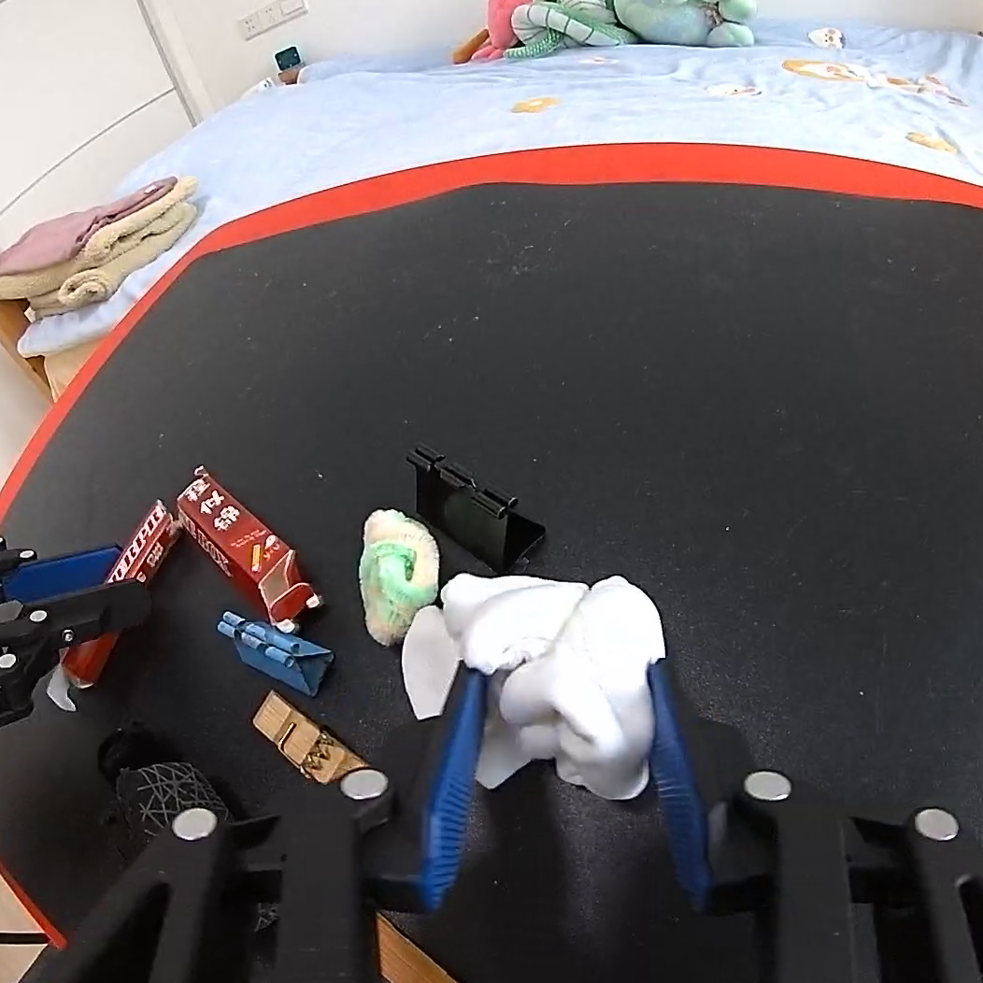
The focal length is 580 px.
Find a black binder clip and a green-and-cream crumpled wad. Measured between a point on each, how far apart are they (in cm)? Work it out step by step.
Black binder clip: pixel (466, 511), depth: about 15.7 cm
Green-and-cream crumpled wad: pixel (398, 575), depth: about 15.1 cm
Difference in the image plane: about 2.5 cm
Depth difference = 15.7 - 15.1 = 0.6 cm
Total distance = sqrt(difference in the image plane^2 + depth difference^2) = sqrt(2.5^2 + 0.6^2) = 2.6 cm
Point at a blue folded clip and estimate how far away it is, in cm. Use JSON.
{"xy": [277, 655], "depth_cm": 14.0}
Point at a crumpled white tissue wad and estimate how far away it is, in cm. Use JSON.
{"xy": [561, 668], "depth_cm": 10.8}
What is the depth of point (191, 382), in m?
0.265
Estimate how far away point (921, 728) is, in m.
0.117
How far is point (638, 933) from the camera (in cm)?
10.6
